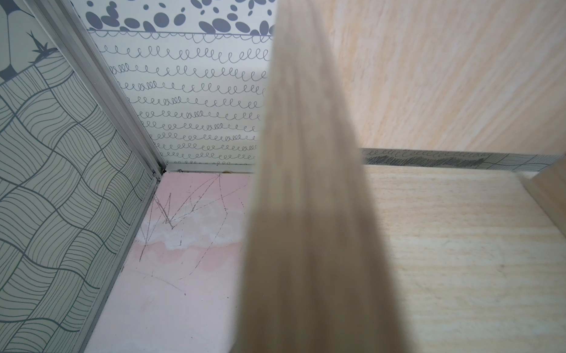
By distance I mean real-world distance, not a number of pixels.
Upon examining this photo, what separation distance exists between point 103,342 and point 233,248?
0.690 feet

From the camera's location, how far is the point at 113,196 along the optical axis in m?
0.397

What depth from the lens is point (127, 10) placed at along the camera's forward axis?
28.2cm

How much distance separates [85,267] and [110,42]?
34.5 cm

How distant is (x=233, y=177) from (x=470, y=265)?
0.413 meters

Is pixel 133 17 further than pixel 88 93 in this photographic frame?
No

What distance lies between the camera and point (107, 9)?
281 millimetres

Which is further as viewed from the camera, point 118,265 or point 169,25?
point 118,265

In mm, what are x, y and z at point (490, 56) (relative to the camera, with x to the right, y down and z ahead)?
(92, -50, 89)

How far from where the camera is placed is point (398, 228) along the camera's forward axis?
125 mm

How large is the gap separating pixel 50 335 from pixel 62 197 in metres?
0.183

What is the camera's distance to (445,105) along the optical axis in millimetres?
112

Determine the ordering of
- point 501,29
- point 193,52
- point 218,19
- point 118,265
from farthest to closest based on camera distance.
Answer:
1. point 118,265
2. point 193,52
3. point 218,19
4. point 501,29

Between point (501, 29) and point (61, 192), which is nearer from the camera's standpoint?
point (501, 29)

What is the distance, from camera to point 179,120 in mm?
415

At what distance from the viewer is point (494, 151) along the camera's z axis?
0.139 m

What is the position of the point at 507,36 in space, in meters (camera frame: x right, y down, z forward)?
(0.093, -0.054, 0.083)

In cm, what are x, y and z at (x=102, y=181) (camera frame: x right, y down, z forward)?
(-32.9, 0.9, 37.3)

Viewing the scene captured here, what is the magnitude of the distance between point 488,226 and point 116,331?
45.1 cm

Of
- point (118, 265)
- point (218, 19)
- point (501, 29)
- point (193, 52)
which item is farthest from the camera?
point (118, 265)

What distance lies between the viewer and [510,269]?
4.46 inches

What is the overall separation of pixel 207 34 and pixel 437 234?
35.8 centimetres

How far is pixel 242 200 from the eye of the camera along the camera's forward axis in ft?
1.404
